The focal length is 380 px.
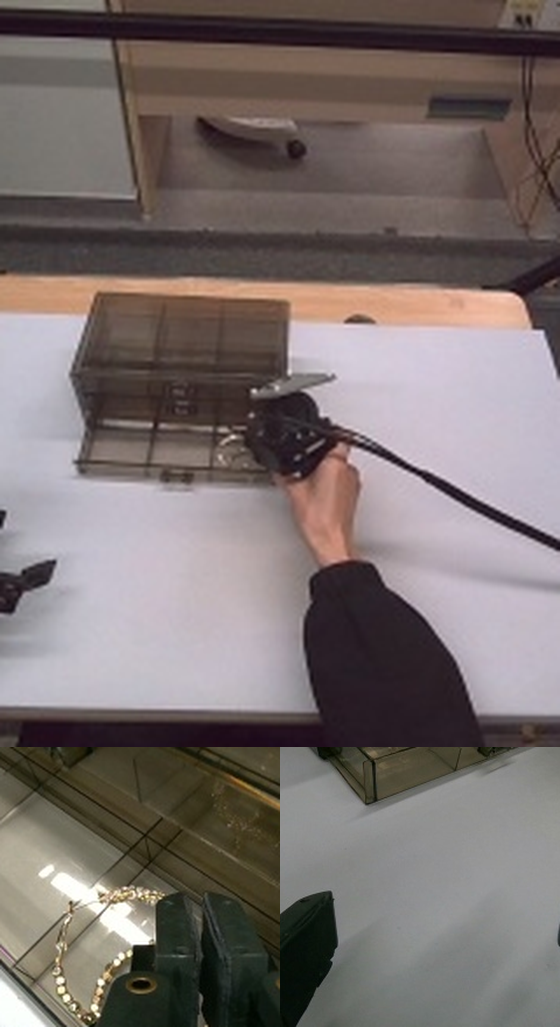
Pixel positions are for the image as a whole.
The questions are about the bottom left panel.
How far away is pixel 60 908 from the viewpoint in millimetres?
153

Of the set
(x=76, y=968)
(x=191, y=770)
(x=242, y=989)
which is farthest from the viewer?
(x=76, y=968)

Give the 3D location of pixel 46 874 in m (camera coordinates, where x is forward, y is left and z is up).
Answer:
(0.163, 0.039, 0.005)

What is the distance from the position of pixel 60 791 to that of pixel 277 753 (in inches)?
4.72

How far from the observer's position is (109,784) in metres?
0.14

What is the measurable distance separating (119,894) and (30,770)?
0.257ft

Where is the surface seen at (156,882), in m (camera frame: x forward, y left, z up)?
(0.154, -0.007, 0.002)

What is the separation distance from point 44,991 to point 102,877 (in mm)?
50

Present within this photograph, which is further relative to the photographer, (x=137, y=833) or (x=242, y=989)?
(x=137, y=833)

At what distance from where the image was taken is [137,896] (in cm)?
15.1

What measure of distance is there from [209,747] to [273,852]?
1.20 inches

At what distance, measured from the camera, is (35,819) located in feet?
0.59

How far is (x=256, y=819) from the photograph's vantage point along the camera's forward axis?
0.09 meters

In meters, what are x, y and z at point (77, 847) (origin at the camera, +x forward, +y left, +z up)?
(0.169, 0.027, 0.017)

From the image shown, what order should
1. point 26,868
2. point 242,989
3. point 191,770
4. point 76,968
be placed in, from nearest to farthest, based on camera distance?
point 242,989 → point 191,770 → point 76,968 → point 26,868

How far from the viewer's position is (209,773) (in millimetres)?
92

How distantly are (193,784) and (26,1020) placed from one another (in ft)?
0.32

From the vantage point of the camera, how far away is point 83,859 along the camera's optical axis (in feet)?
0.54

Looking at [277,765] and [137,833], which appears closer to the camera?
[277,765]

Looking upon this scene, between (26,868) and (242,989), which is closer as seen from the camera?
(242,989)

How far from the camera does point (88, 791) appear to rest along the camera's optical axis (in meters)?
0.15

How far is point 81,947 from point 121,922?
18 mm

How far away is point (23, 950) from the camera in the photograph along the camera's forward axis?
146 millimetres
